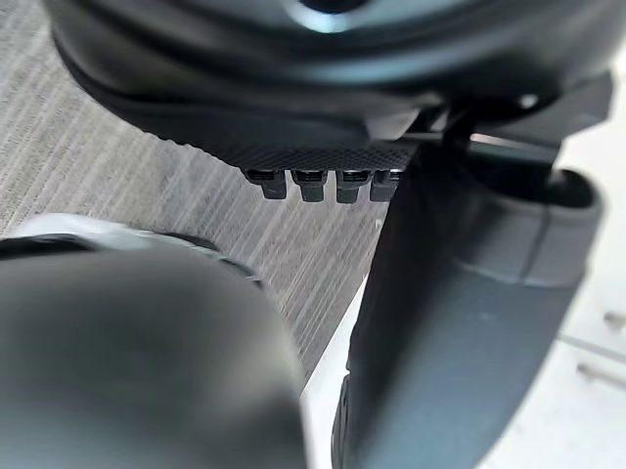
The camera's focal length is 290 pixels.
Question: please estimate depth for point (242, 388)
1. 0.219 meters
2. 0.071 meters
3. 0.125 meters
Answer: 3

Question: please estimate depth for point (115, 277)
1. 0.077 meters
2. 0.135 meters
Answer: 2

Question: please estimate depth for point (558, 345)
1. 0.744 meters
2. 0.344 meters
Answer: 2

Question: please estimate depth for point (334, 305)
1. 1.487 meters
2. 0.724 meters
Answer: 2

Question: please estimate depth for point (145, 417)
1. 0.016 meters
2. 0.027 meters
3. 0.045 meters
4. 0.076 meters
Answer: 4

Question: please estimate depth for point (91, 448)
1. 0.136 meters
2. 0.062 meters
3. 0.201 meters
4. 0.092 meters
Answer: 2

